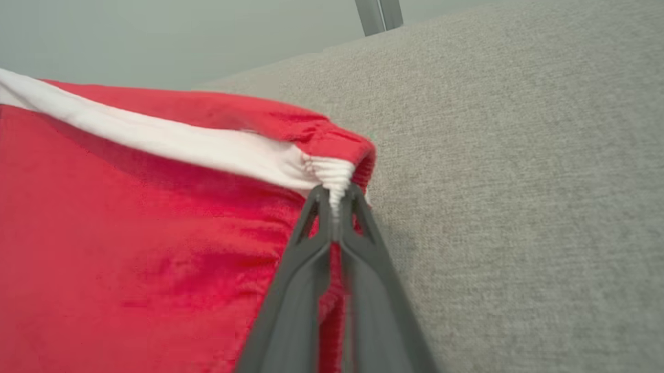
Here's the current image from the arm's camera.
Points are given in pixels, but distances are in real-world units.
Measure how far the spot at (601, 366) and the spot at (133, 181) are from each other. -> 19.5 cm
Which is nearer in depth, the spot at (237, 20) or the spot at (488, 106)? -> the spot at (488, 106)
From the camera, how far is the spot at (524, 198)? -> 12.6 cm
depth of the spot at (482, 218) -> 12.7 cm
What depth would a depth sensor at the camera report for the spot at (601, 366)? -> 9.0 cm
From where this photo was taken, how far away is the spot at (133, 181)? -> 17.0 cm
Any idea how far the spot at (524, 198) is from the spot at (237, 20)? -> 59.6 cm
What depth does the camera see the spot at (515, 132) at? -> 14.9 cm
